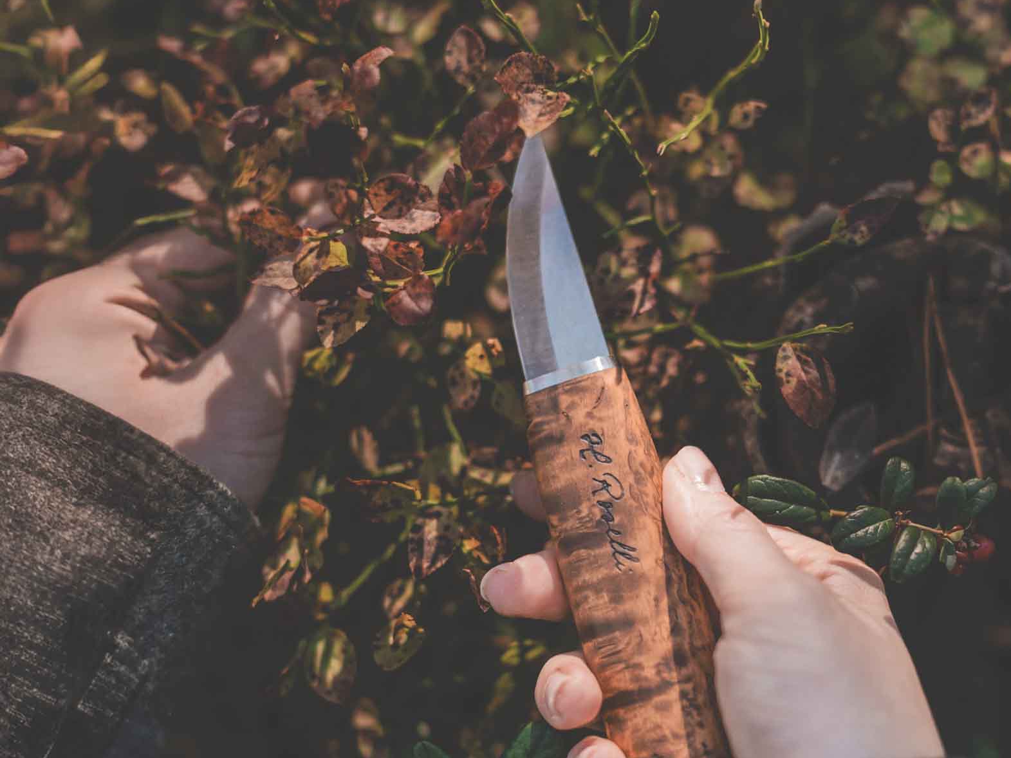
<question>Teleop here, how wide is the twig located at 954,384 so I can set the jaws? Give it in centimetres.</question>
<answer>0.2 cm</answer>
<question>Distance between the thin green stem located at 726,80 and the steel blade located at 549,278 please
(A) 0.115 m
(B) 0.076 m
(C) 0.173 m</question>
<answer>B</answer>
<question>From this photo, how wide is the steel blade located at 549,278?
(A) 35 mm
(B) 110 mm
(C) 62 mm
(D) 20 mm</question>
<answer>D</answer>
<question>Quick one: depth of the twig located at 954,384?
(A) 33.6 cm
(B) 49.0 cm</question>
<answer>A</answer>
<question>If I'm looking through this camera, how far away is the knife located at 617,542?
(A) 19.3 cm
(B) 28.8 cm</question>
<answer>B</answer>
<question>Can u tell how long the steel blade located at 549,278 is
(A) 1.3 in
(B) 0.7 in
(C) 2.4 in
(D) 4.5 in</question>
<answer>C</answer>
